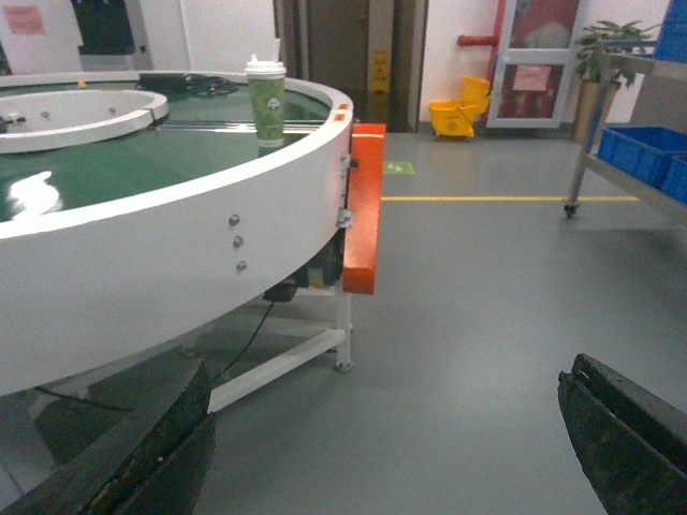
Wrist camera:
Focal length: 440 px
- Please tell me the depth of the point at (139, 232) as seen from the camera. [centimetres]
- 61.7 cm.
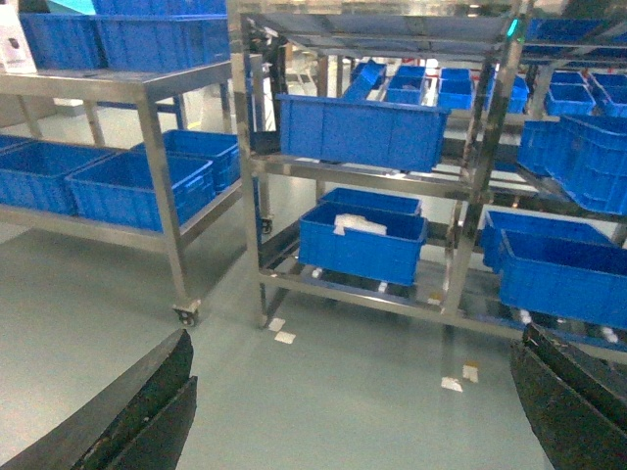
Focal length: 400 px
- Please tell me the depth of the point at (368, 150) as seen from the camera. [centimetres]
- 109.8 cm.
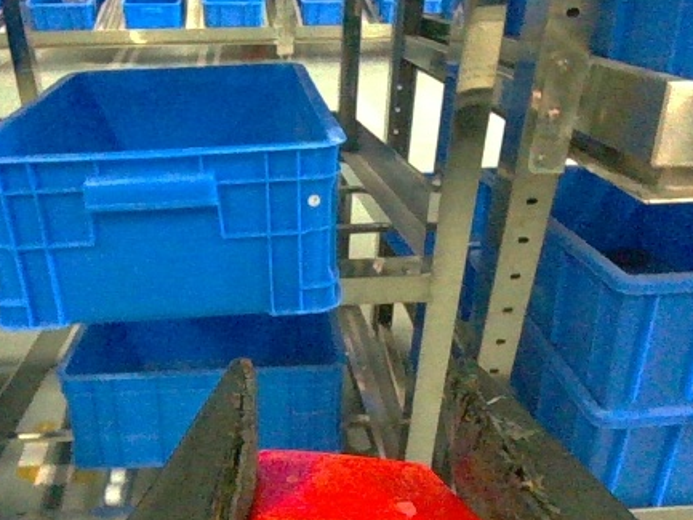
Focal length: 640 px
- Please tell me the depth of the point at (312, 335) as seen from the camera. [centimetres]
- 117.9 cm.
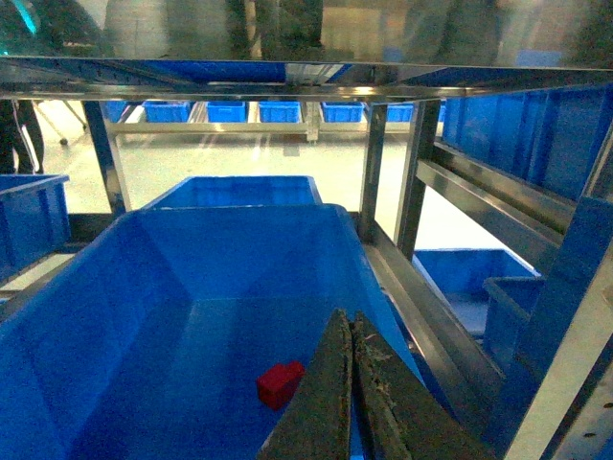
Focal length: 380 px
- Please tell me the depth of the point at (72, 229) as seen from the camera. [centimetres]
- 104.3 cm.
